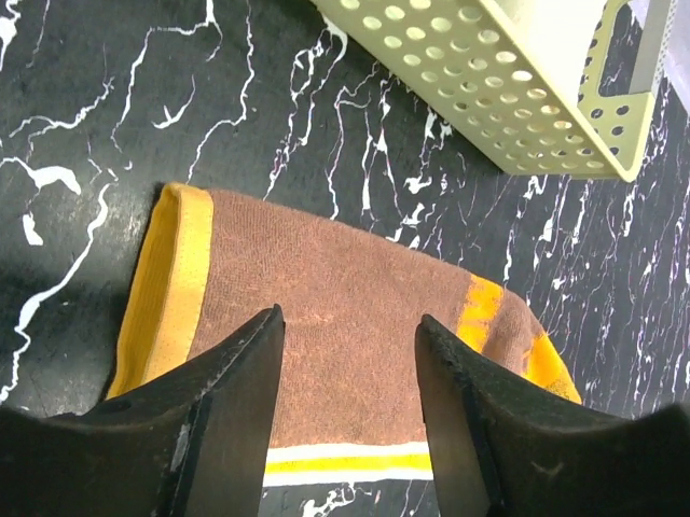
Distance from camera to the spot at pixel (287, 254): does it exceed 10 cm? Yes or no?
yes
Please verify whether the lens is less than 50 cm from the spot at pixel (341, 210). Yes or no?
yes
Could you estimate how far the spot at pixel (221, 115) is from the camera?
approx. 20.3 cm
40 cm: is the spot at pixel (322, 117) farther than that from the camera? Yes or no?
no
